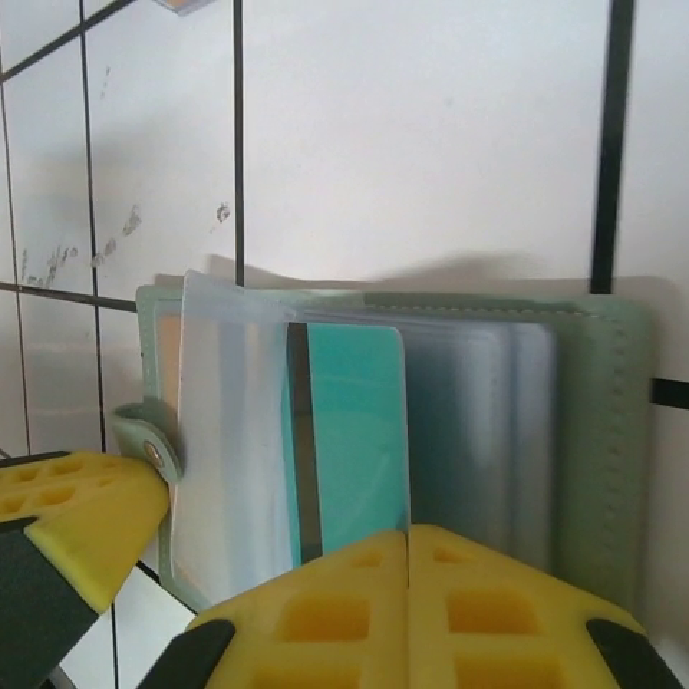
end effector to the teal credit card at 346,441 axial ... 23 mm
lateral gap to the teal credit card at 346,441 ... left: 12 mm
